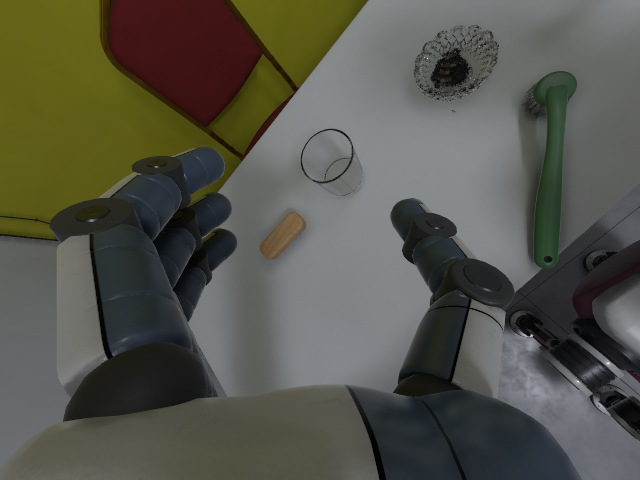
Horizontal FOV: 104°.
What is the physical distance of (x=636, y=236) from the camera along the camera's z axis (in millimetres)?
860

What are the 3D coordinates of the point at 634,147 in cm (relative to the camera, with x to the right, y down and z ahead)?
(37.6, -11.1, 30.2)

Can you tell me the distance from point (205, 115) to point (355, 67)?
641 mm

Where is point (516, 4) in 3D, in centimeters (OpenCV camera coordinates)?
(29.1, -34.8, 37.4)

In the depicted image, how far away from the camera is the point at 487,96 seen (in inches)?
14.63

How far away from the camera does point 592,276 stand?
56.3 cm

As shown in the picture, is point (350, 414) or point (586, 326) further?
point (586, 326)

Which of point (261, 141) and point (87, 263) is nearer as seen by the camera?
point (87, 263)

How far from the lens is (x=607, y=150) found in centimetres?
31.2

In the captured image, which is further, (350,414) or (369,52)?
(369,52)

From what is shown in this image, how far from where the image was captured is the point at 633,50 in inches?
12.41

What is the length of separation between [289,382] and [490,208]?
1.354ft

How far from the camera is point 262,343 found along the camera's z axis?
45.8 centimetres

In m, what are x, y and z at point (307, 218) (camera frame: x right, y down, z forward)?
(-0.023, -0.039, 0.458)

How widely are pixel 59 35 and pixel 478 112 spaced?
1.04m

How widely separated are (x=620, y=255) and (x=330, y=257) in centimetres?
64.6

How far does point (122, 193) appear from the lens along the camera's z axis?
7.5 cm

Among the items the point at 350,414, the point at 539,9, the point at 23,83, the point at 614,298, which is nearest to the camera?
the point at 350,414

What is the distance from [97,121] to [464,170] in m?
1.12

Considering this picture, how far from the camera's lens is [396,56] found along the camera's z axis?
1.427ft

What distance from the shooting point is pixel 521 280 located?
0.33 meters

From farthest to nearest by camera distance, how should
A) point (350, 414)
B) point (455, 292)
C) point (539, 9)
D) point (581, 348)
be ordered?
point (581, 348) → point (539, 9) → point (455, 292) → point (350, 414)

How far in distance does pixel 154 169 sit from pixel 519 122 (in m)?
0.45
